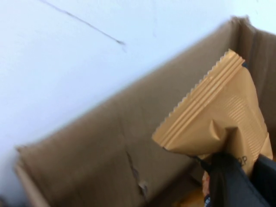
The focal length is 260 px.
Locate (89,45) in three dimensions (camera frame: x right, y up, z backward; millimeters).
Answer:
(-36, 48, -202)

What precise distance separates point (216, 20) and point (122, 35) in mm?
115

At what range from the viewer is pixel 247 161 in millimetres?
101

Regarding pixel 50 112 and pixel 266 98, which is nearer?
pixel 50 112

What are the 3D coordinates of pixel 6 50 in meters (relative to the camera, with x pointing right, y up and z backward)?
(-0.084, 0.036, -0.169)

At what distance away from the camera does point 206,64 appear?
0.900ft

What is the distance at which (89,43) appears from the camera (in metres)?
0.202

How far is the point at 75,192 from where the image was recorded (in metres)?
0.242

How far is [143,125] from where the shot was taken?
25.7 centimetres

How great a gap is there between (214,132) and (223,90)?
0.016 m

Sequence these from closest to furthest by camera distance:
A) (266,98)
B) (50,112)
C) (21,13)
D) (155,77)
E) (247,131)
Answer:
(247,131)
(21,13)
(50,112)
(155,77)
(266,98)

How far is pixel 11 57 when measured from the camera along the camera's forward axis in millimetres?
172

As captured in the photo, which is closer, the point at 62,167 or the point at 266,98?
the point at 62,167

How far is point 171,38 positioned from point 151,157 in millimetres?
129

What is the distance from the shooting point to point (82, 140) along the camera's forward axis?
22.0 centimetres

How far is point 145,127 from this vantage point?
0.856 feet

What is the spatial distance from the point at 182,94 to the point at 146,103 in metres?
0.048
